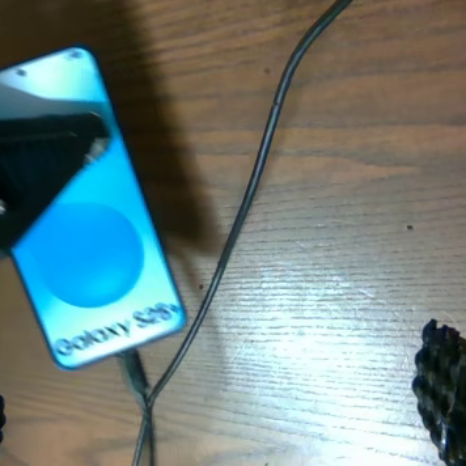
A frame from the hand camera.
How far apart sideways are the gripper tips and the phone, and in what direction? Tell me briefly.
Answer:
About 0.055m left.
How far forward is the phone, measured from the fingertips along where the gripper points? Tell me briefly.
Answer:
About 0.123m.
